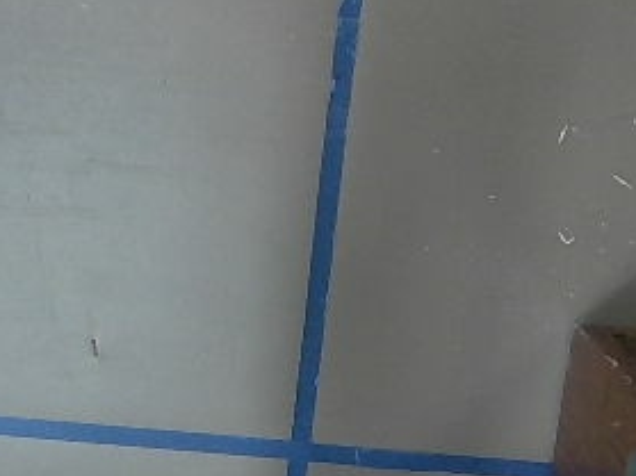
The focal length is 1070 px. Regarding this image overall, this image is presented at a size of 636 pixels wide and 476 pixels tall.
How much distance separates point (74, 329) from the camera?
19.51 inches

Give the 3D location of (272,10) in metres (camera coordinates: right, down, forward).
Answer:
(-0.020, -0.100, 0.464)

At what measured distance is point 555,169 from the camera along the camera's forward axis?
0.489 m

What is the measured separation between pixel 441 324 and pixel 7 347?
204mm

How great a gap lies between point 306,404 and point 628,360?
0.482 feet

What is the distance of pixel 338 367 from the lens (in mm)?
508

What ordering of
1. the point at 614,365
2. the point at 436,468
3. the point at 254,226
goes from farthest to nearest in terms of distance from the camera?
the point at 436,468
the point at 254,226
the point at 614,365

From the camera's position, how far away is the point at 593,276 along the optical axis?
504mm

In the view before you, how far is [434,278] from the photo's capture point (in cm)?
49.9

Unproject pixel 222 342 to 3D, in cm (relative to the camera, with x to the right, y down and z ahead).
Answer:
(-4.5, 4.9, 50.2)

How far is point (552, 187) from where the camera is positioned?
492 mm

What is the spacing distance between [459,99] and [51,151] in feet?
0.606

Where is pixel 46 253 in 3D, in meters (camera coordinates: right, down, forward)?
(-0.126, 0.007, 0.485)

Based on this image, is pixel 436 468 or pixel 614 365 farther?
pixel 436 468

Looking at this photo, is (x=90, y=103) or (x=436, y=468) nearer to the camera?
(x=90, y=103)

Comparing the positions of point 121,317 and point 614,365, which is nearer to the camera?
point 614,365

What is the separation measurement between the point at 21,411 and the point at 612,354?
272mm

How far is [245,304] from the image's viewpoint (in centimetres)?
49.7

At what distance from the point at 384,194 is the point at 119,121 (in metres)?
0.124

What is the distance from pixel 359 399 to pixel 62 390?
0.464ft

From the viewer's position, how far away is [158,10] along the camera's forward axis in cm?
46.1

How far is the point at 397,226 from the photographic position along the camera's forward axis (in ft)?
1.615

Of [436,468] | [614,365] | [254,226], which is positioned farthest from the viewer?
[436,468]
